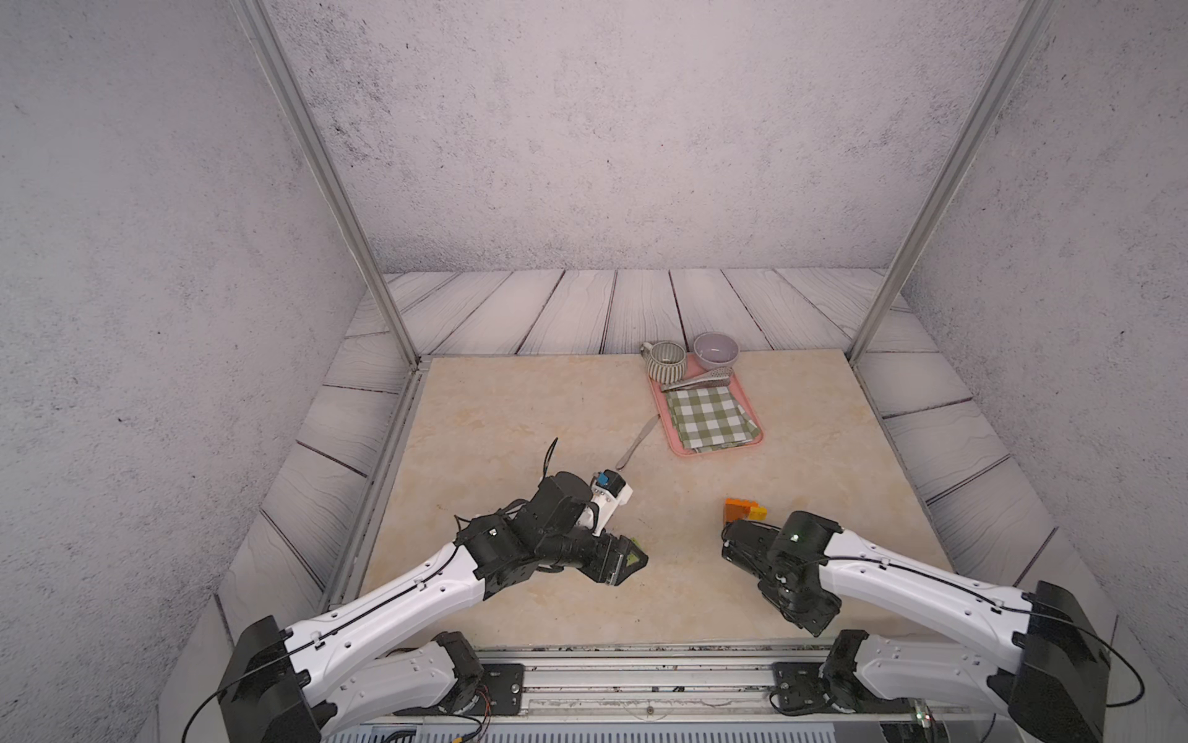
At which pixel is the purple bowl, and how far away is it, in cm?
(713, 351), 120.5 cm
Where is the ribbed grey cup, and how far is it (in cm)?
(666, 361), 112.9 cm
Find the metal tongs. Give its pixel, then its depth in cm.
(710, 379), 112.6 cm
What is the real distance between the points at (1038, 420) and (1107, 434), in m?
0.11
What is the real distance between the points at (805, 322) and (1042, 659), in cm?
91.2
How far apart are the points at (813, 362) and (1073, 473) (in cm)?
60.1
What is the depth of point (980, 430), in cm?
85.9
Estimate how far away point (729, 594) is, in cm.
84.7
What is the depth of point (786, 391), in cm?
116.4
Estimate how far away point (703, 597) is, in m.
0.84
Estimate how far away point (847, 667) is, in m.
0.63
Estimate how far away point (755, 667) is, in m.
0.78
